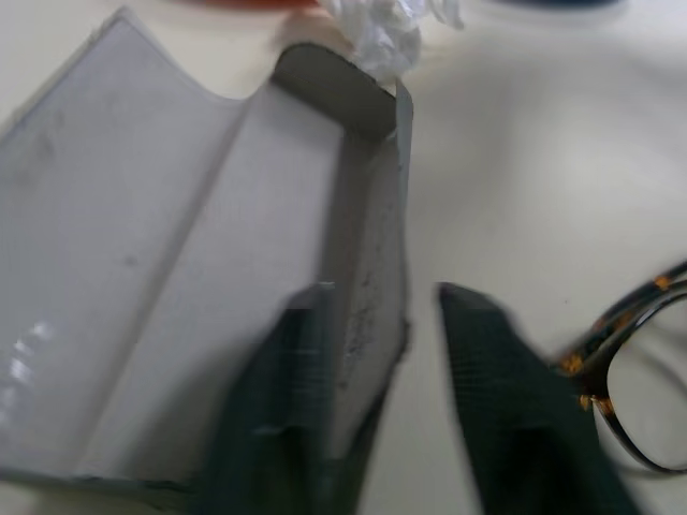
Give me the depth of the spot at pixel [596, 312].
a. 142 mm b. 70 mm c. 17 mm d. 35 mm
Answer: a.
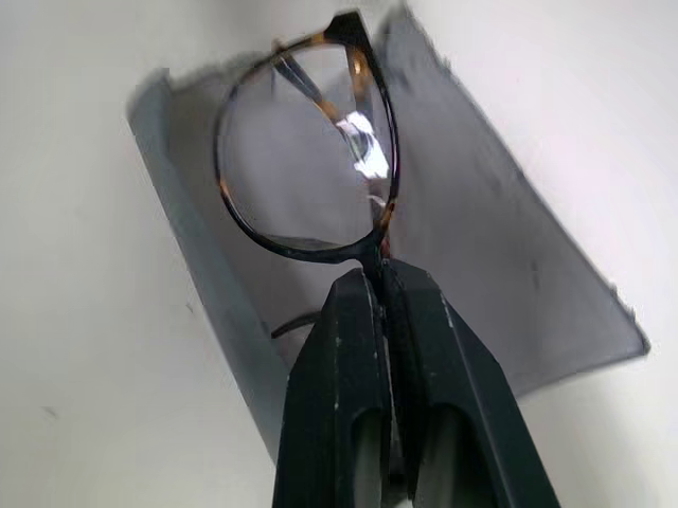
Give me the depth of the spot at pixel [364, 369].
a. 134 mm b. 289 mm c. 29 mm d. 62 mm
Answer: d.
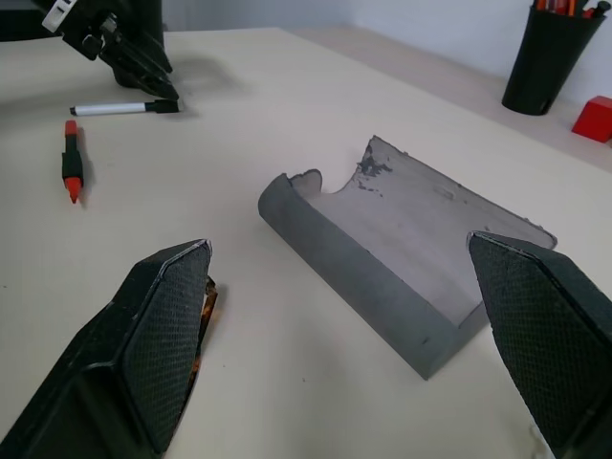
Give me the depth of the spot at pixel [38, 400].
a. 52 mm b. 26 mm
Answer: a.
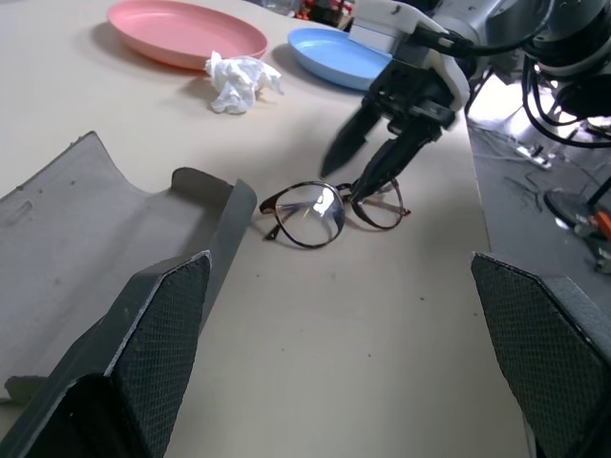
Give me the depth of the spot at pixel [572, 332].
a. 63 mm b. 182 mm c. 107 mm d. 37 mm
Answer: a.
